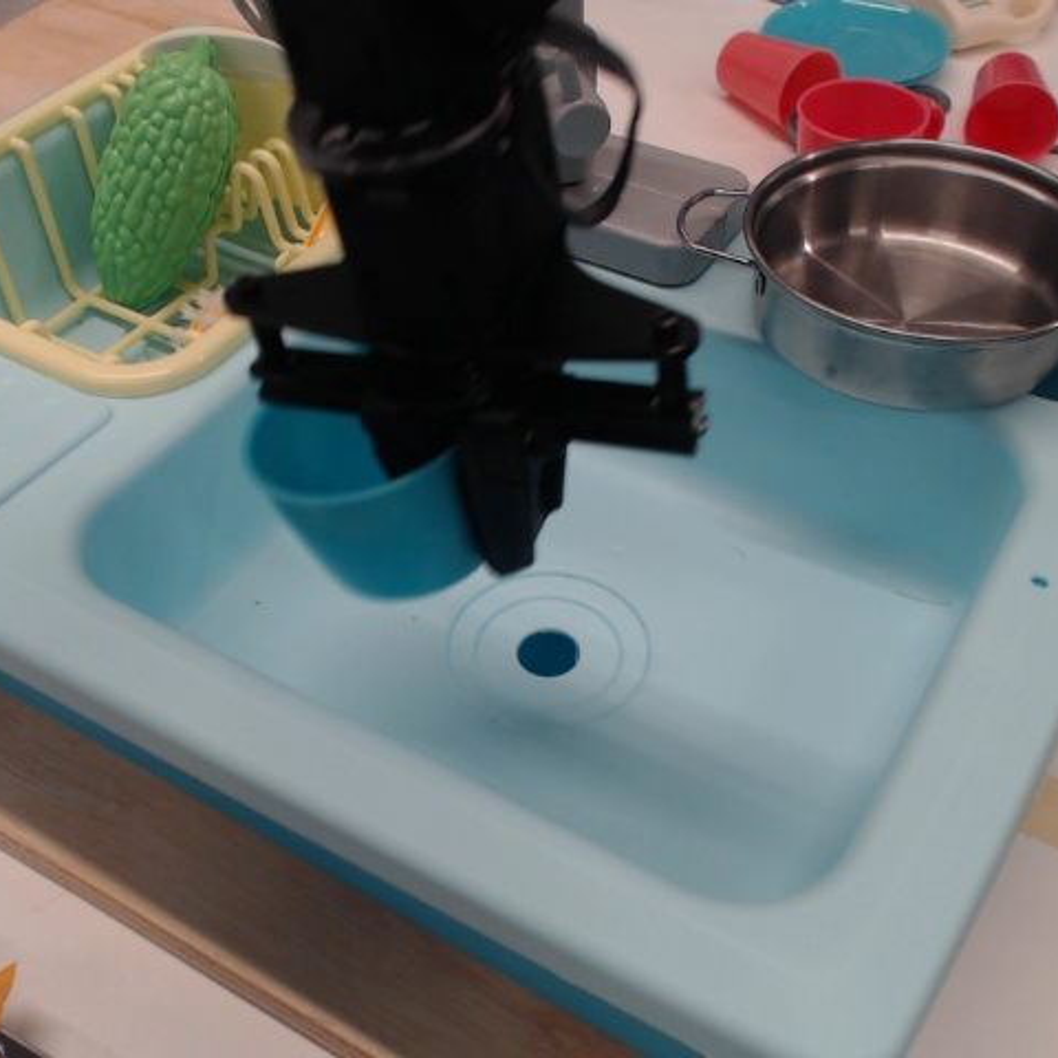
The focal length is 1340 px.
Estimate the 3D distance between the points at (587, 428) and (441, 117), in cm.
7.3
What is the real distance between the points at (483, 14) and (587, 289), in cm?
6.5
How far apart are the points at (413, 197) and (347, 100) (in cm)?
2.0
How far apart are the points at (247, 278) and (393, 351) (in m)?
0.04
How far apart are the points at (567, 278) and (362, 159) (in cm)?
5.8
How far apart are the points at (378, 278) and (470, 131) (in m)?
0.04
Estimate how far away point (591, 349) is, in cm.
25.4
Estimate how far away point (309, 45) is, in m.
0.22
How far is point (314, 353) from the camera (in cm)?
29.5
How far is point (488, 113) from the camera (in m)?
0.23
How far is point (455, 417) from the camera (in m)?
0.28
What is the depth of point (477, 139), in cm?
22.8
